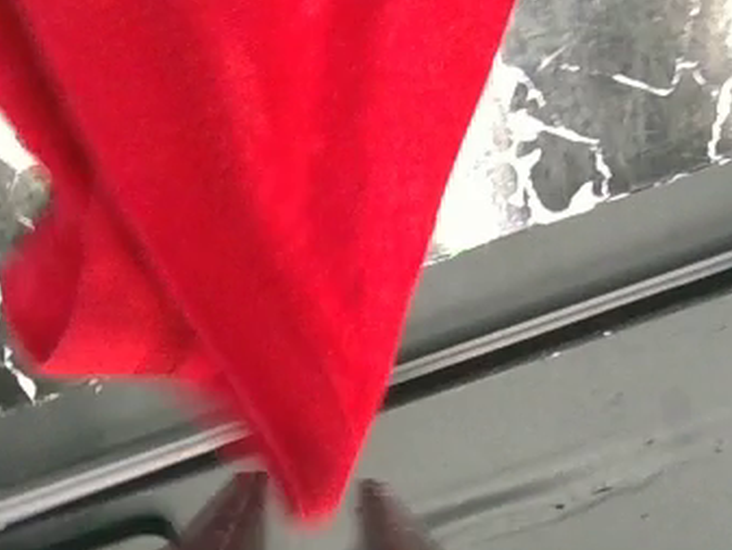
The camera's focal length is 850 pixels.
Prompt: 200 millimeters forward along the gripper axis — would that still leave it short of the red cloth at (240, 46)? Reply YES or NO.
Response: NO.

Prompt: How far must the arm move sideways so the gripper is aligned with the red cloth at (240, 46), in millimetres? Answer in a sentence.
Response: I need to move sideways to line up with the red cloth at (240, 46), and the move is 18 millimeters to the left.

